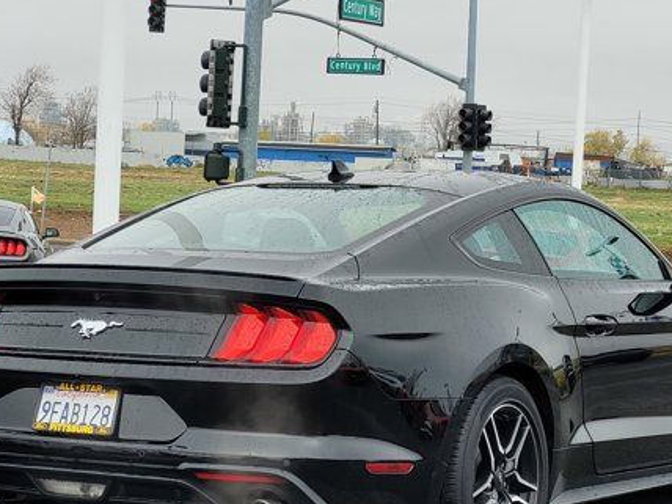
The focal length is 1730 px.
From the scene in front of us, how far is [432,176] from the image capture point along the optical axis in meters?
7.20

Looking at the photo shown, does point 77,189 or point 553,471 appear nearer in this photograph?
point 553,471

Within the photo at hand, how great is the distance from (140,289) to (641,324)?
8.08ft

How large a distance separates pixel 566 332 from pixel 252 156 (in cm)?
1933

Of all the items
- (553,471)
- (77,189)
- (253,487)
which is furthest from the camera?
(77,189)

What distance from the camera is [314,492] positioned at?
555 centimetres

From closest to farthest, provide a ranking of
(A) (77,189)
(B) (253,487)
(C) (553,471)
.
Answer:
(B) (253,487), (C) (553,471), (A) (77,189)

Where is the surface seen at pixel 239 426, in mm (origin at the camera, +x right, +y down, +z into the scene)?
(-311, 562, 5570)

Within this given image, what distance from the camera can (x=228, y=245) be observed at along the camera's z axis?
647 cm

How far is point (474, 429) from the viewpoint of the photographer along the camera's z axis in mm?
5967

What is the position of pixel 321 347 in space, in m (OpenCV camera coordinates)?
(-0.05, 0.31, 5.61)

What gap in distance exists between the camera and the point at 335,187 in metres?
7.05

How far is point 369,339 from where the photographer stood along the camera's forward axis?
5684 mm

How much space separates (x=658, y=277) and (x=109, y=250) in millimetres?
2661

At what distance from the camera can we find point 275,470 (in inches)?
217

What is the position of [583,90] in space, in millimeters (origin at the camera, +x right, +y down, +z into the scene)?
(5020, -3283, 34951)

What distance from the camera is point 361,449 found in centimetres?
564

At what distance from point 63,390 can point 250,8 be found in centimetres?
2076

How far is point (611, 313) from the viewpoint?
709 centimetres

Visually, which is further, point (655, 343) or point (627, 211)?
point (627, 211)

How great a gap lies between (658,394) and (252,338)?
2438 millimetres

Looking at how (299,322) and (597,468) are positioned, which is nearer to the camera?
(299,322)

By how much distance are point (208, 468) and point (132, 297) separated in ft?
2.23
